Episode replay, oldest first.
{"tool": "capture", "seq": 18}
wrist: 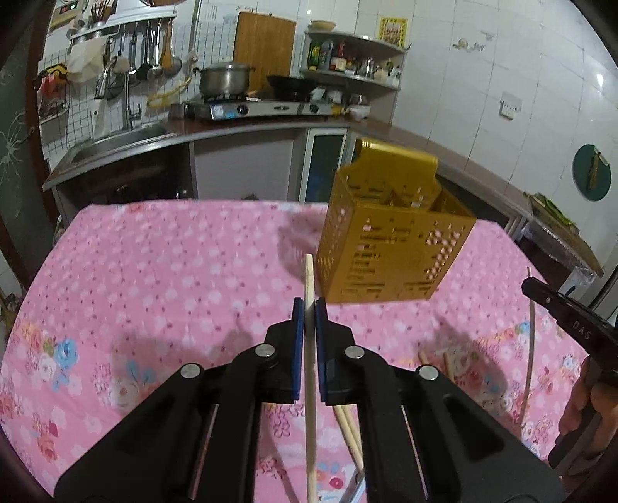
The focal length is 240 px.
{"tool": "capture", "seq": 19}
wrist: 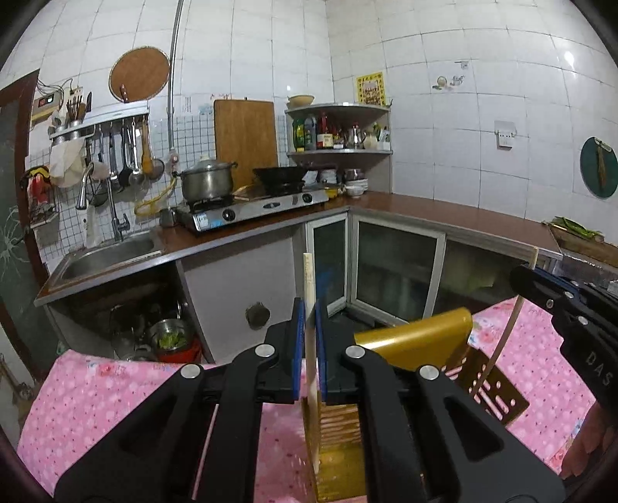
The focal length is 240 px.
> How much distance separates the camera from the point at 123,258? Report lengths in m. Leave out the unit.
0.688
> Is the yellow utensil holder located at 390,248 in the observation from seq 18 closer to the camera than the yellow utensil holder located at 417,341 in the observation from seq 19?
no
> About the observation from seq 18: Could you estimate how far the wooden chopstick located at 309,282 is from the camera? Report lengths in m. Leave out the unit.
0.130
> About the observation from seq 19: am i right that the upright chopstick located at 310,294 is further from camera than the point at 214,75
no
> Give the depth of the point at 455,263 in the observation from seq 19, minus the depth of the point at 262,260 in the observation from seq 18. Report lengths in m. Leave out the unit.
0.621
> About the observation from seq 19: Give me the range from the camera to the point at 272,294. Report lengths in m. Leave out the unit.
1.147
